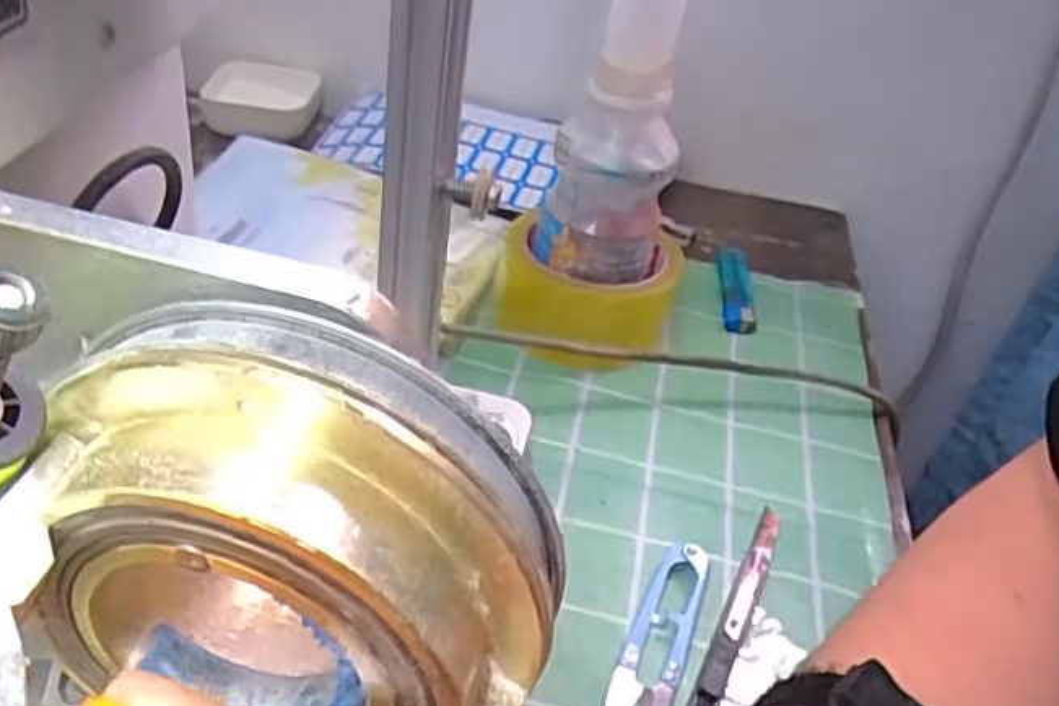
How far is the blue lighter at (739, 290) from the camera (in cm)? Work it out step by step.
Opposite edges: (731, 247), (741, 334)
Physical span ≈ 5.5 cm
Span in the image = sqrt((741 - 731)^2 + (334 - 247)^2) = 88 px
Focal length ≈ 900 px
Distance from the camera = focal length * physical span / span in the image = 900 * 5.5 / 88 = 56.2 cm
